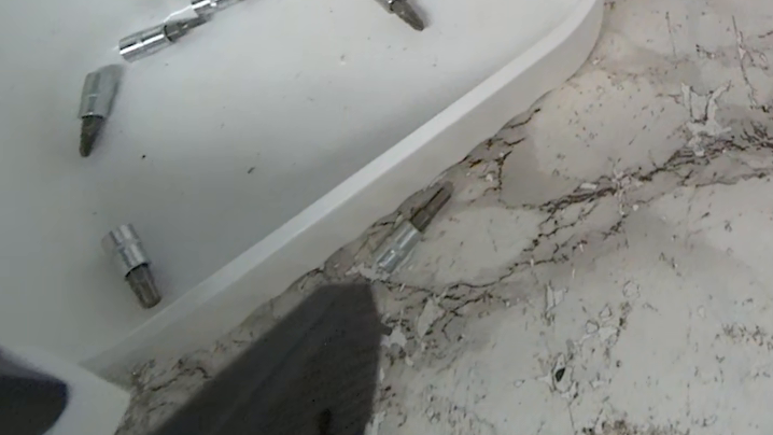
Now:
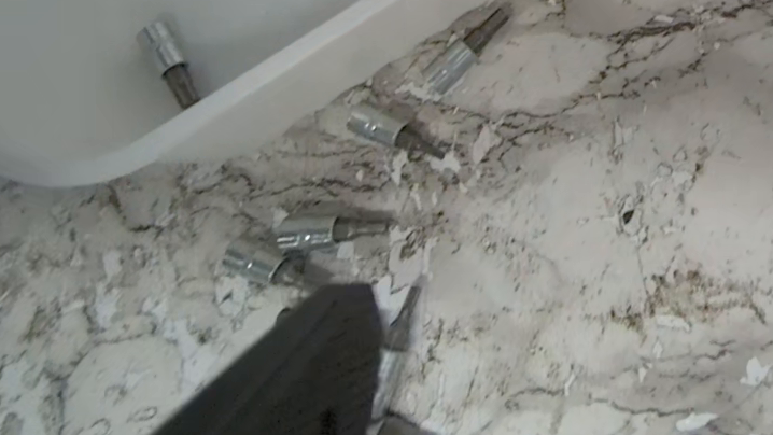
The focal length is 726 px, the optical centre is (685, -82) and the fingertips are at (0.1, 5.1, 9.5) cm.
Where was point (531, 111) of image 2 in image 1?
[471, 282]
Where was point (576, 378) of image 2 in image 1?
out of view
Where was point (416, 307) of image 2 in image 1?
out of view
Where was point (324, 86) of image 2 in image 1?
[284, 274]
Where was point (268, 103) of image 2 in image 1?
[236, 296]
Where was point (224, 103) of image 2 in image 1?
[201, 300]
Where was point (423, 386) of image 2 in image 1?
out of view
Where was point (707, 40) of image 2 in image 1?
[627, 203]
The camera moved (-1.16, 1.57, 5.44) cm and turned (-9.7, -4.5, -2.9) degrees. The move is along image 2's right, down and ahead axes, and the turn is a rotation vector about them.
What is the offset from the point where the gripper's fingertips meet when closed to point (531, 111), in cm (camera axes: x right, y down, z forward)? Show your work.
Same point in image 1: (471, 282)
Lens distortion: small, but non-square pixels can throw off triangulation
Depth: about 25.1 cm
Right of the camera: about -5.4 cm
Down from the camera: about 6.2 cm
Offset = (right, down, depth) - fingertips = (-5.4, 6.2, 25.1) - (0.1, 5.1, 9.5) = (-5.5, 1.1, 15.6) cm
Between the fingers? no
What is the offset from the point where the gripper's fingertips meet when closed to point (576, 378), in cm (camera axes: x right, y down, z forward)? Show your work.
Same point in image 1: out of view, so can't triangulate
Depth: about 22.2 cm
Right of the camera: about -3.4 cm
Down from the camera: about 13.1 cm
Offset = (right, down, depth) - fingertips = (-3.4, 13.1, 22.2) - (0.1, 5.1, 9.5) = (-3.5, 8.0, 12.7) cm
Between the fingers? no
